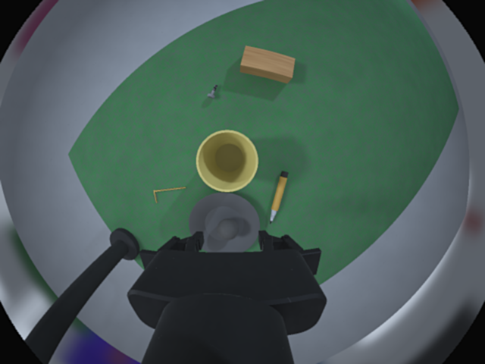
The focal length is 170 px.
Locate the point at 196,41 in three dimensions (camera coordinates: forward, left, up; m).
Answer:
(0.264, 0.099, 0.304)

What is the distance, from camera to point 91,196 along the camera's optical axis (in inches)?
12.49

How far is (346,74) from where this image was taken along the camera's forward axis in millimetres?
290

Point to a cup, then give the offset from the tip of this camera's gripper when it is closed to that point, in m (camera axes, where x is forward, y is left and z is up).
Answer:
(226, 161), offset (0.163, 0.019, 0.091)

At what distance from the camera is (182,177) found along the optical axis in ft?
1.055

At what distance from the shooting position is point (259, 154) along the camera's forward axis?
0.320m

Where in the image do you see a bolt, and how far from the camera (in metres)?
(212, 92), 0.283 metres

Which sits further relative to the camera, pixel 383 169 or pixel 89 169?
pixel 383 169

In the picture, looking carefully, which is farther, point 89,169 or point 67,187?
point 67,187

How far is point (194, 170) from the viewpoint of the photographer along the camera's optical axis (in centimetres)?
32.0

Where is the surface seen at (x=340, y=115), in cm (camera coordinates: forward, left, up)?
(31.0, -21.9, 15.0)

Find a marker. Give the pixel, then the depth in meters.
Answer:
[278,194], 0.323 meters

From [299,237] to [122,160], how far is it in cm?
44.0

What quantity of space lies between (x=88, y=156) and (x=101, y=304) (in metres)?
2.371

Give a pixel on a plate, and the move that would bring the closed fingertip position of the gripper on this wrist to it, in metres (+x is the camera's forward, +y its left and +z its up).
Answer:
(221,210), offset (0.182, 0.031, -0.006)

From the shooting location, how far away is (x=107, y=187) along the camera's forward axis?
31.6 centimetres

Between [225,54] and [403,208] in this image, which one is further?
[403,208]

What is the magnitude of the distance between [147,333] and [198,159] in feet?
8.469

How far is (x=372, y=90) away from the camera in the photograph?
29.8cm

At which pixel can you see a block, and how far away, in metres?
[267,64], 0.256 metres

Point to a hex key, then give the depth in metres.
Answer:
(166, 189), 0.322 metres

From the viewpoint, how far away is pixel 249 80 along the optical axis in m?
0.290

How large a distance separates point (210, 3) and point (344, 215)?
149.3 centimetres
